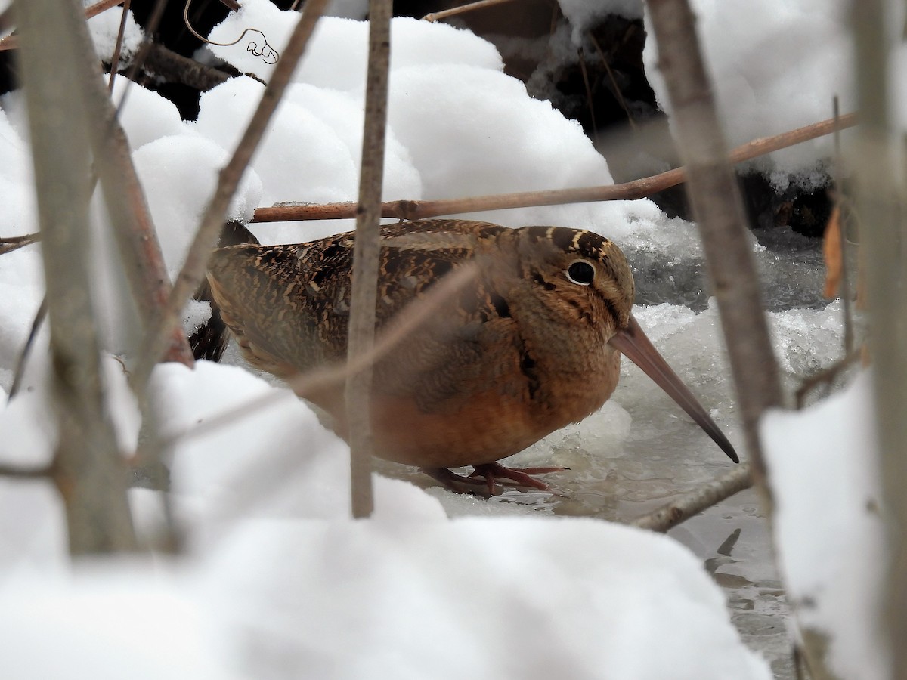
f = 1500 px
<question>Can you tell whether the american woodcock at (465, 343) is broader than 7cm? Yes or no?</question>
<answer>yes</answer>
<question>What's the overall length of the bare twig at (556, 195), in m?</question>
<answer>Best guess, 0.229m.</answer>
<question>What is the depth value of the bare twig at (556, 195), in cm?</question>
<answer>About 53.7cm from the camera.</answer>
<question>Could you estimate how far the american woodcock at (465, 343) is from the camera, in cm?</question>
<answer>It's 61.2cm away.</answer>
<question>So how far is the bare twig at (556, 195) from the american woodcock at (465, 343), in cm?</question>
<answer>I get 9.7cm.</answer>
